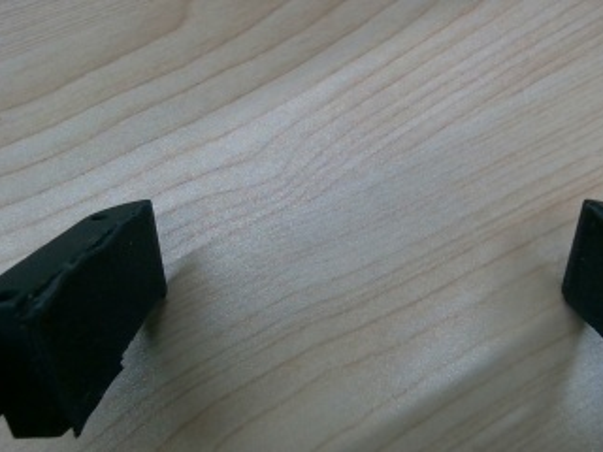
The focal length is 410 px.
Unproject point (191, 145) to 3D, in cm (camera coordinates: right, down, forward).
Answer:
(-3.0, -2.2, 11.5)

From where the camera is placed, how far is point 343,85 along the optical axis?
0.389 feet

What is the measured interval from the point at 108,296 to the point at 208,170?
49 mm

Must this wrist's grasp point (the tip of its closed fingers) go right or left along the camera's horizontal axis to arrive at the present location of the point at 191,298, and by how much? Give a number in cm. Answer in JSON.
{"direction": "left", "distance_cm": 4.5}

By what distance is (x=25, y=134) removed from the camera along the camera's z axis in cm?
11.9

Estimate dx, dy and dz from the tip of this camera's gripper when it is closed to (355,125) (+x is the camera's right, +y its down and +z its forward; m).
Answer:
(-0.004, -0.030, 0.003)

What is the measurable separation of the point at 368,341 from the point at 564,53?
0.348 ft

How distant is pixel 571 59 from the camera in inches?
4.62

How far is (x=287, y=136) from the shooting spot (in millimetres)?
114

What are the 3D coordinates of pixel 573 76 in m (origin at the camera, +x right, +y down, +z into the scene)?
(0.082, -0.045, 0.115)

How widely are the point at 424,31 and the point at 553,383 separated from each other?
0.105m

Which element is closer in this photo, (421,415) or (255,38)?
(421,415)

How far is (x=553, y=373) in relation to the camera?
0.285 feet

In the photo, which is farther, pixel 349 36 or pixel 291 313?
pixel 349 36

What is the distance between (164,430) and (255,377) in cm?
2.1

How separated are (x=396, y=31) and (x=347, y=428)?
113 millimetres

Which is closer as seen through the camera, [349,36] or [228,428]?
[228,428]

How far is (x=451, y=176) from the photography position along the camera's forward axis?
4.18 inches

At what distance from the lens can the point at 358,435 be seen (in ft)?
0.282

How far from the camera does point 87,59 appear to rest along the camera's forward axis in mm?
128

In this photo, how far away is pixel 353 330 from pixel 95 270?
0.055 meters

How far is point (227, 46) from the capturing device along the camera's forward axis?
0.414ft

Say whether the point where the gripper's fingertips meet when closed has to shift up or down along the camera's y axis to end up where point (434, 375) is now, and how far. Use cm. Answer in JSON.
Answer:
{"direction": "down", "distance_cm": 3.1}

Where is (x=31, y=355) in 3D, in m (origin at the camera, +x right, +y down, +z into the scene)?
(-0.036, 0.017, 0.057)

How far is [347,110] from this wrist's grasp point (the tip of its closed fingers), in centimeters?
3.6
